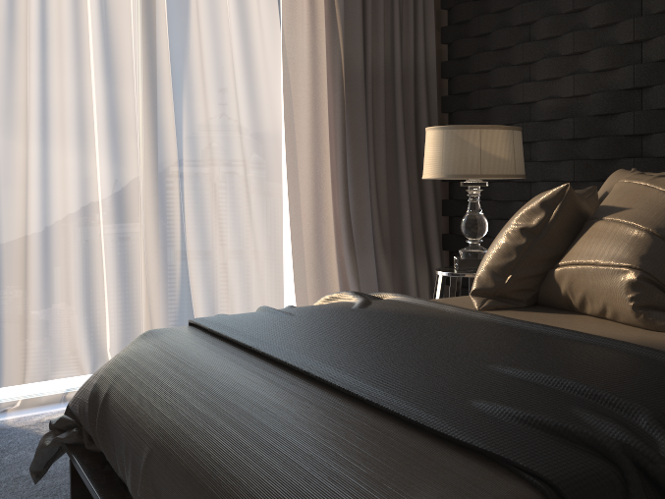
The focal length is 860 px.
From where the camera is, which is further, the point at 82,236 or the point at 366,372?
the point at 82,236

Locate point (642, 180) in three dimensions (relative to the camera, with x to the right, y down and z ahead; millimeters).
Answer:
(881, -195, 2360)

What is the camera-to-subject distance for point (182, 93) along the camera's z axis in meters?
4.30

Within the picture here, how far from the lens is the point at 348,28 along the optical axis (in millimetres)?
4708

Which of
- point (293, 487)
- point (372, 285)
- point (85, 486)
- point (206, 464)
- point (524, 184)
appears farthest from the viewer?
point (372, 285)

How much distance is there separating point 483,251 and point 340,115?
127 centimetres

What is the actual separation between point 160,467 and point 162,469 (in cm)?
1

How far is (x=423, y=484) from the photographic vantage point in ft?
4.09

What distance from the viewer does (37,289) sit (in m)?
4.03

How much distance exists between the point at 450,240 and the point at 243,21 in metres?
1.64

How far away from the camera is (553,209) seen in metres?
2.44

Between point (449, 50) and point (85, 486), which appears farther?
point (449, 50)

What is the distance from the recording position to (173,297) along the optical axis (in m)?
4.29

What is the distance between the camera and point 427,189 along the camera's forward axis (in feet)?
16.2

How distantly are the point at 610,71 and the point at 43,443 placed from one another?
2.62 m

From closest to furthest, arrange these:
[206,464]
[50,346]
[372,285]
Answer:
1. [206,464]
2. [50,346]
3. [372,285]

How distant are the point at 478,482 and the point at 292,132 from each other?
3.50 meters

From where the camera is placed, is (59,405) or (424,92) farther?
(424,92)

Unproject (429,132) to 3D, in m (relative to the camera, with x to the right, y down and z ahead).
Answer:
(0.42, -0.51, 3.74)

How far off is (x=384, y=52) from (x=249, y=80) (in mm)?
824

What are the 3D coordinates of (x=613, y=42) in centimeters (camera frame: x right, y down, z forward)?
(123, -91, 364)

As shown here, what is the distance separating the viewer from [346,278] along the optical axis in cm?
473

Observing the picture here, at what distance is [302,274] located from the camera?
4656 mm
